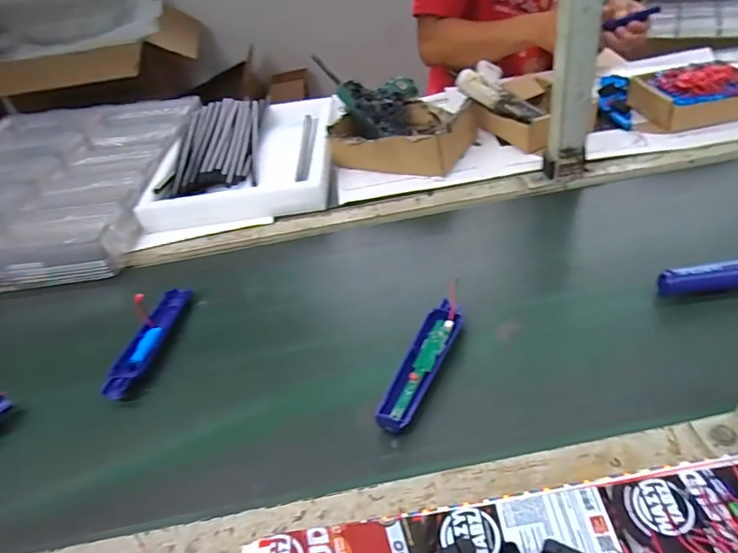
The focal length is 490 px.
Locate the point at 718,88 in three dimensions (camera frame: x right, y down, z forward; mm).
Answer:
(562, -302, 760)

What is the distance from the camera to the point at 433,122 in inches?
36.23

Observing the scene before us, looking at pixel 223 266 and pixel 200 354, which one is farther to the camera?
pixel 223 266

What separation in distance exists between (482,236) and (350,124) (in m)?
0.306

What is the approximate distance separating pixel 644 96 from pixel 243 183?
2.264ft

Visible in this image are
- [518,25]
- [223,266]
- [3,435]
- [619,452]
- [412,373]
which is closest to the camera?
[619,452]

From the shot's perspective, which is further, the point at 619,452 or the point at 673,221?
the point at 673,221

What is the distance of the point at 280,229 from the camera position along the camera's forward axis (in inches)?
29.65

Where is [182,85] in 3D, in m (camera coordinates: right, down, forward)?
(-0.755, -0.777, 2.066)

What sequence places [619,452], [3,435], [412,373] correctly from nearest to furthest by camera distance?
[619,452] < [412,373] < [3,435]

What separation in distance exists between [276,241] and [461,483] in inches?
17.76

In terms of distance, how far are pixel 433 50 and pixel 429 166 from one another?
1.384ft

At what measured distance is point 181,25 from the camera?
6.450 feet

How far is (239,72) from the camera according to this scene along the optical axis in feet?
7.317

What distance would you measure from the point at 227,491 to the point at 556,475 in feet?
1.325

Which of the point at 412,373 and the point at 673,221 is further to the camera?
the point at 673,221

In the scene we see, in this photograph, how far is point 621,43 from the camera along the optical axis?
0.905 meters

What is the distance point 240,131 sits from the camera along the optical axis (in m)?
0.932

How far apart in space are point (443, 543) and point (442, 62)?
0.973 meters

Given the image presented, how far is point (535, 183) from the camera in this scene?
734 millimetres

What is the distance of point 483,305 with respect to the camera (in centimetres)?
77.0

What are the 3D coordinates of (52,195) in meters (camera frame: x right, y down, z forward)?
(-0.539, -0.138, 0.883)

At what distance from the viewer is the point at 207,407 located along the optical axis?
2.015ft
